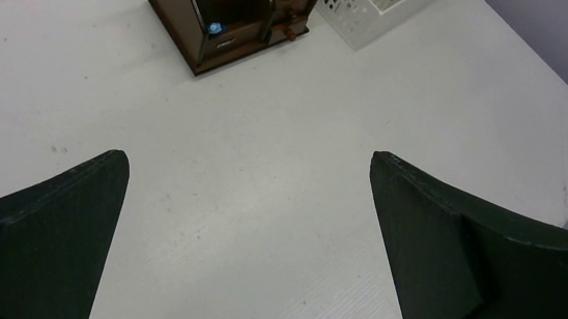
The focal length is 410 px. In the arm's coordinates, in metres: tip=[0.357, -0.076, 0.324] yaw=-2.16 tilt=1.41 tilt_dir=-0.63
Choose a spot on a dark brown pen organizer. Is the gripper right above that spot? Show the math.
Dark brown pen organizer: at (259, 20)
Where the gripper would land: (180, 280)
Offset right in the image ≈ 0.068 m
Offset up in the image ≈ 0.317 m
Image right, in the arm's axes = (cos(yaw), sin(yaw)) = (cos(-2.16), sin(-2.16)) = (-0.556, -0.831)
Image up, in the arm's axes = (-sin(yaw), cos(yaw)) = (0.831, -0.556)
Move = offset right × image right + offset up × image up = 0.068 × (-0.556, -0.831) + 0.317 × (0.831, -0.556) = (0.226, -0.233) m
New position = tip + move = (0.357, -0.076) + (0.226, -0.233) = (0.583, -0.309) m
Distance to move = √(0.226² + (-0.233)²) = 0.325 m
Lined up (within 0.02 m)? 0.325 ≥ 0.02, so no
